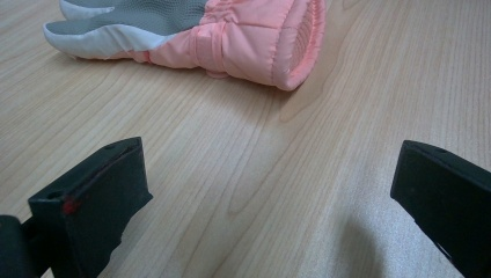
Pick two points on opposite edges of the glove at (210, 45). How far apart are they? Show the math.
True size ≈ 18.7 cm
Endpoints: (51, 45), (320, 45)
Size in pixels = 320 - 51 = 269 px
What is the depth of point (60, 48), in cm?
18.0
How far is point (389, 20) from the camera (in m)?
0.192
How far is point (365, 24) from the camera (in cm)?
19.0
